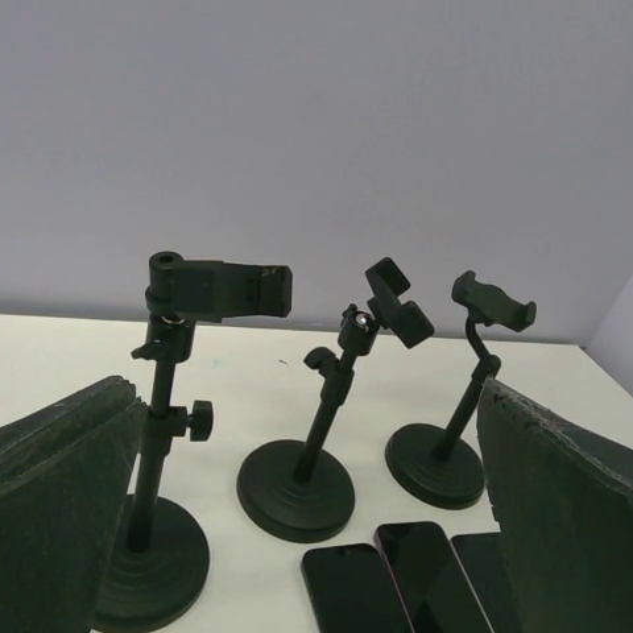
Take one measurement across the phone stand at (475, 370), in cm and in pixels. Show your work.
Physical span ≈ 22.3 cm
Opposite edges: (421, 501), (507, 295)
Span in pixels = sqrt((507 - 421)^2 + (501 - 295)^2) = 223 px
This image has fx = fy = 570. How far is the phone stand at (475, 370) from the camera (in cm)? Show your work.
Distance = focal length * physical span / span in pixels = 570 * 22.3 / 223 = 57.0 cm
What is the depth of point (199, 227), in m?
0.667
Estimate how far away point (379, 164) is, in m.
0.691
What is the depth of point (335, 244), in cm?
73.8
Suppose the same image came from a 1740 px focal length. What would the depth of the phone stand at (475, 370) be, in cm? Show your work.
Distance = focal length * physical span / span in pixels = 1740 * 22.3 / 223 = 174.0 cm
